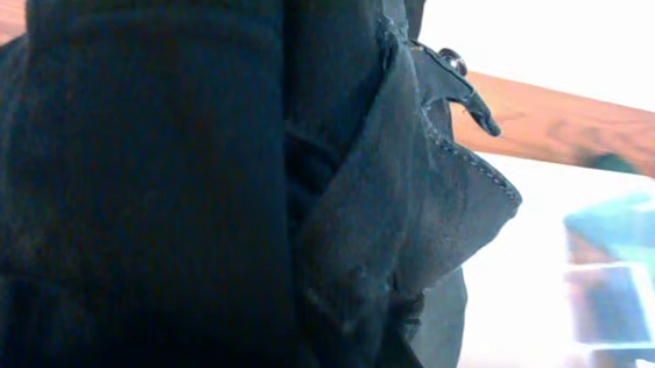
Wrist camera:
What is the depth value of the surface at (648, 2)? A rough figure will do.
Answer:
49 centimetres.
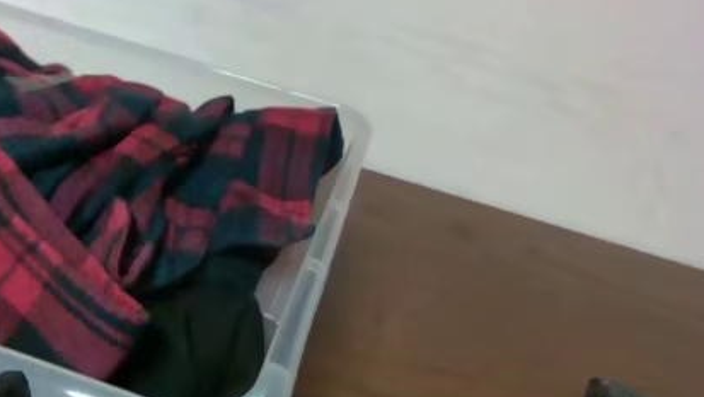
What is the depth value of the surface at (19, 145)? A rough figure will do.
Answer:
22 centimetres.
